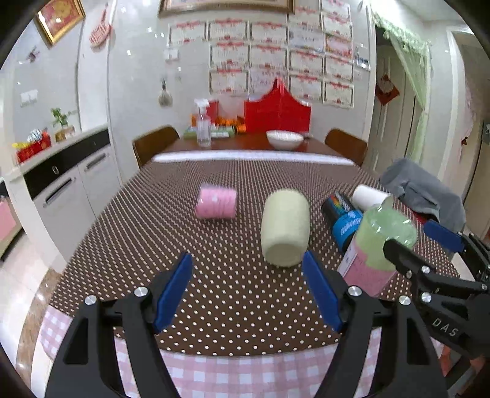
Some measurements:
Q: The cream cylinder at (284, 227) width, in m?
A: It measures about 0.072m.
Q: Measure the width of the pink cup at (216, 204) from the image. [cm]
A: Approximately 6.9cm.
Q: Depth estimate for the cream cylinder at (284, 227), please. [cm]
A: 24.7cm from the camera.
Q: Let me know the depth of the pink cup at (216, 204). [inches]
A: Somewhere near 13.0in.
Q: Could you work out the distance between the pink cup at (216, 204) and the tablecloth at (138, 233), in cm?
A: Around 16.4cm.
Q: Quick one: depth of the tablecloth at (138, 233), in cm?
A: I'd estimate 31.6cm.
